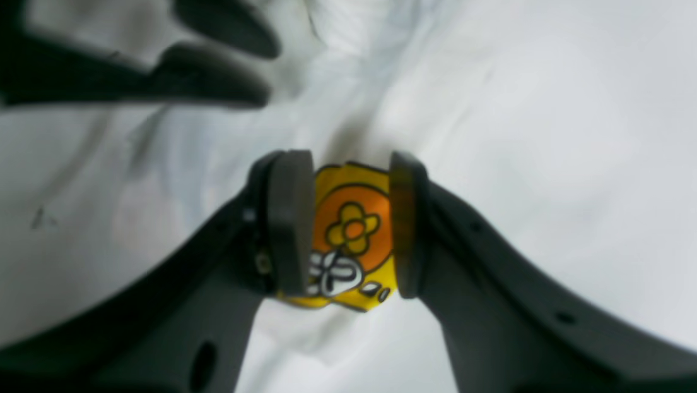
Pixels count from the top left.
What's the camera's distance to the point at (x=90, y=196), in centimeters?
23.2 cm or so.
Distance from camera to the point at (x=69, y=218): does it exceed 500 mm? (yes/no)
no
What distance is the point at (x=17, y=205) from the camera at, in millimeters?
Around 230 mm.
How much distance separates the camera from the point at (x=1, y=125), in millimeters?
Roughly 230 mm from the viewpoint.
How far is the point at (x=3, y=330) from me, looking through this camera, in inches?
Maybe 8.8 in.
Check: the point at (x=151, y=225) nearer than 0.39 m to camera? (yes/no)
yes
